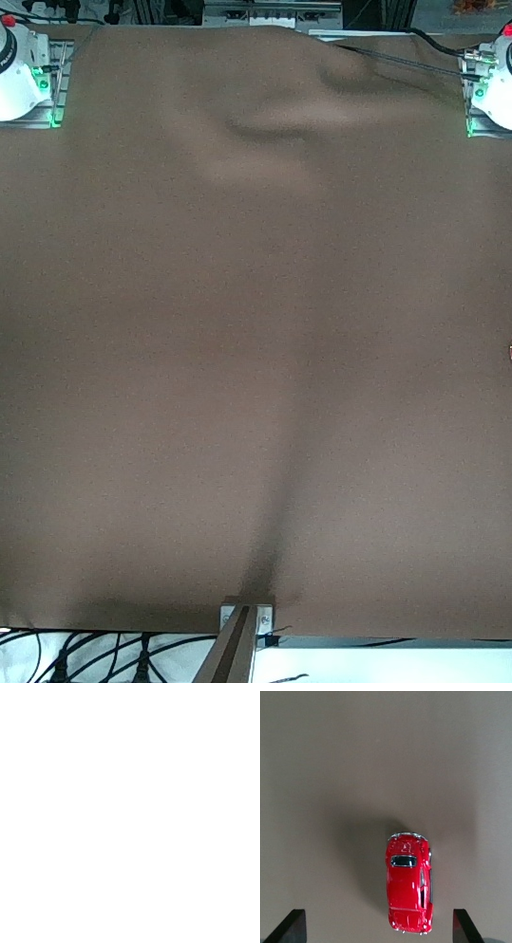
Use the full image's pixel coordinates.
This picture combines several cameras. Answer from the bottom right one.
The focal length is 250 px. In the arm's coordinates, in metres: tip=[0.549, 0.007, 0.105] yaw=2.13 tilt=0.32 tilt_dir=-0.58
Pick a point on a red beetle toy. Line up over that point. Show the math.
Red beetle toy: pixel (408, 882)
Where the gripper would land: (406, 871)
Error right in the image ≈ 0.002 m
Error up in the image ≈ -0.012 m
Image right, in the arm's axes = (cos(yaw), sin(yaw)) = (cos(2.13), sin(2.13)) = (-0.531, 0.848)
Image up, in the arm's axes = (-sin(yaw), cos(yaw)) = (-0.848, -0.531)
Move = error right * image right + error up * image up = 0.002 * (-0.531, 0.848) + (-0.012) * (-0.848, -0.531) = (0.009, 0.008) m
Goal = tip + move = (0.549, 0.007) + (0.009, 0.008) = (0.558, 0.015) m
Distance to move = sqrt(0.009^2 + 0.008^2) = 0.012 m
Lined up before moving (within 0.02 m)? 0.012 < 0.02, so yes
